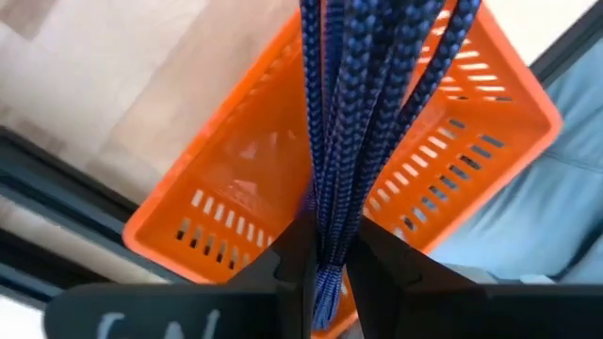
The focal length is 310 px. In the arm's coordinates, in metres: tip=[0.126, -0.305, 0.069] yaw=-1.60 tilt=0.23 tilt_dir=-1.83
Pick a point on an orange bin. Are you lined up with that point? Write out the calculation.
Orange bin: at (472, 122)
Where the gripper would land: (290, 151)
Error right in the image ≈ 0.093 m
Error up in the image ≈ 0.021 m
Image right, in the arm's axes = (cos(yaw), sin(yaw)) = (cos(-1.60), sin(-1.60)) = (-0.029, -1.000)
Image up, in the arm's axes = (-sin(yaw), cos(yaw)) = (1.000, -0.029)
Move = error right × image right + error up × image up = 0.093 × (-0.029, -1.000) + 0.021 × (1.000, -0.029) = (0.018, -0.094) m
Target = tip + move = (0.126, -0.305) + (0.018, -0.094) = (0.144, -0.399) m
Distance to move = √(0.018² + (-0.094)²) = 0.096 m
Lined up (within 0.02 m)? 0.096 ≥ 0.02, so no
